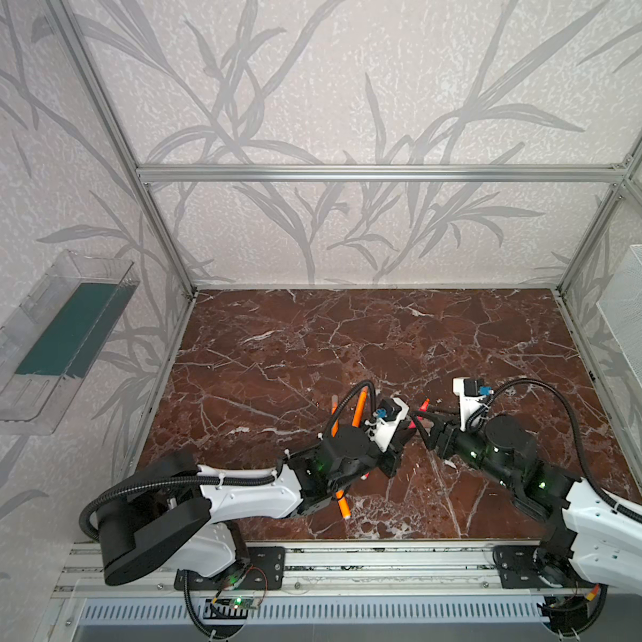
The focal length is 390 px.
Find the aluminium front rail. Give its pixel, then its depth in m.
(314, 572), 0.761 m
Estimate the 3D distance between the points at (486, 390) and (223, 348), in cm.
73.2
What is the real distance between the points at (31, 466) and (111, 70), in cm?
77.8
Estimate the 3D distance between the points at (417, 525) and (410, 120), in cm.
87.8
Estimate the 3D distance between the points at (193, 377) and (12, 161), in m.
0.58
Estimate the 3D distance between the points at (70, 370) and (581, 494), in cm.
78.2
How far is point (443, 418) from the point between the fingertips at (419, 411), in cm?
8.8
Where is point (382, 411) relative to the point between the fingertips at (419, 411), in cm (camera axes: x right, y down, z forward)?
-8.0, -2.4, -11.0
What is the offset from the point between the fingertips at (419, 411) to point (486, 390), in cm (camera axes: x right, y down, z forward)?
9.9, -5.7, -9.8
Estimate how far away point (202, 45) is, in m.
0.78
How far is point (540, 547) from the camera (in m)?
0.68
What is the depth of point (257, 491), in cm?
53.0
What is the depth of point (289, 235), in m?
1.13
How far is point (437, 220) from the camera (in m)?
1.10
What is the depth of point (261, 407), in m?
0.97
